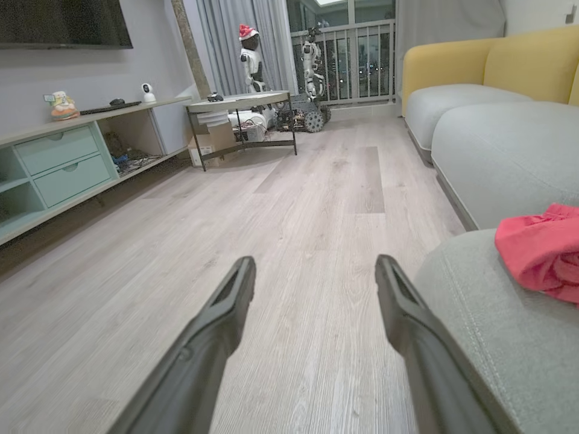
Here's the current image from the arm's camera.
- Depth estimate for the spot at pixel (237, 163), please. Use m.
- about 2.508 m
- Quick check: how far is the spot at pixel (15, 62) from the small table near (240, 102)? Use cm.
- about 124.9 cm
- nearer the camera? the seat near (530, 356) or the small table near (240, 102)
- the seat
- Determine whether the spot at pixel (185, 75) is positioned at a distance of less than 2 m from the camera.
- no
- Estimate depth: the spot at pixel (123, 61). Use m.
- about 2.427 m
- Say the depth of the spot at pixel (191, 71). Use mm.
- about 2813 mm
